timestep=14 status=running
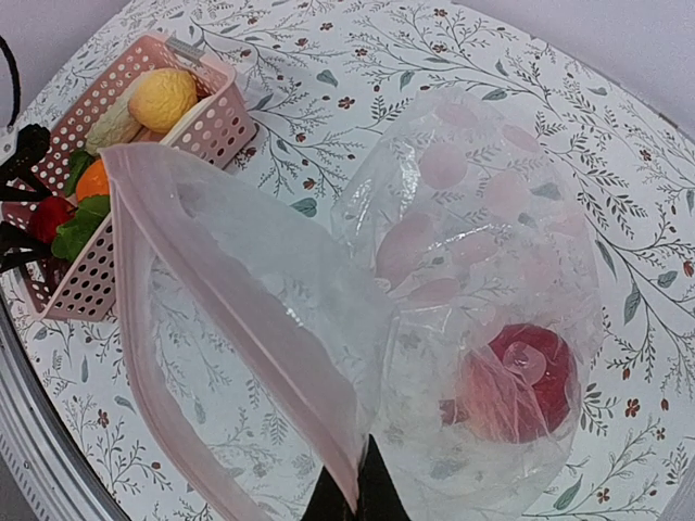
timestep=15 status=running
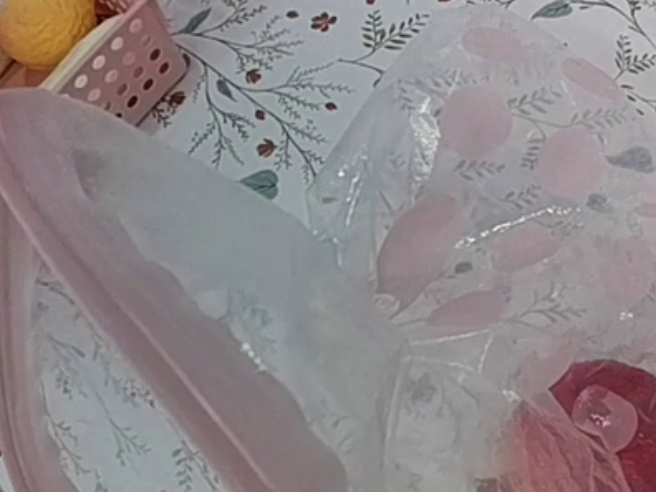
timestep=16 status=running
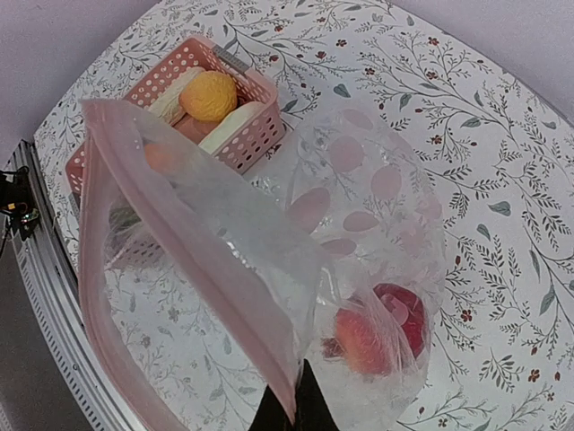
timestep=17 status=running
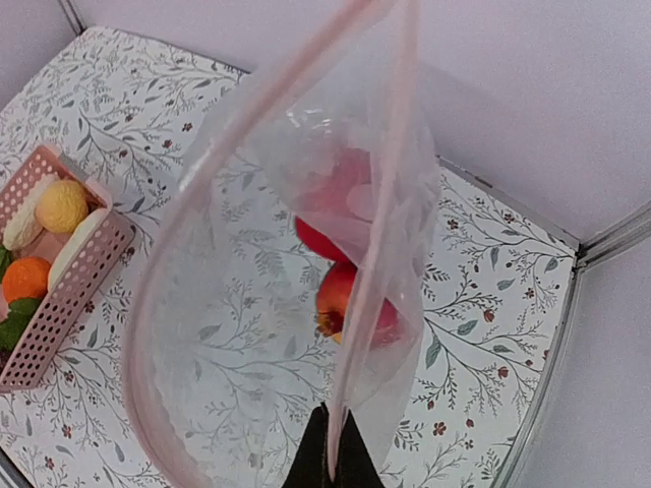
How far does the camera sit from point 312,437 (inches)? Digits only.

2.9

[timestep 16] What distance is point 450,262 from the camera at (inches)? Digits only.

12.0

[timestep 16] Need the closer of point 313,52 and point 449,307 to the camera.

point 449,307

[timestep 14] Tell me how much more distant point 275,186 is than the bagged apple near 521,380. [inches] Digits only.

3.5

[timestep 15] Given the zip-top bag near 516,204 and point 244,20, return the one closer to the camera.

zip-top bag near 516,204

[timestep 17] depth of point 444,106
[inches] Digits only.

15.9

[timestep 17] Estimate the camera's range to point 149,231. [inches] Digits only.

16.1

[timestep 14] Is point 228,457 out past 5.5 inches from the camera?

yes

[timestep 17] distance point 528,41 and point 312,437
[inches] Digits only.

14.9

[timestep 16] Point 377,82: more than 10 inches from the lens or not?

yes

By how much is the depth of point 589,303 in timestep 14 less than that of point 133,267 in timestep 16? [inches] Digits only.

5.1

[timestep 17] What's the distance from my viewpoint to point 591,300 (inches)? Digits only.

15.9

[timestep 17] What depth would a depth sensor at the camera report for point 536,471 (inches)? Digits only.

12.5

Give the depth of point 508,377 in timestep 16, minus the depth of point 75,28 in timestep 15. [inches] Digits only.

-3.4

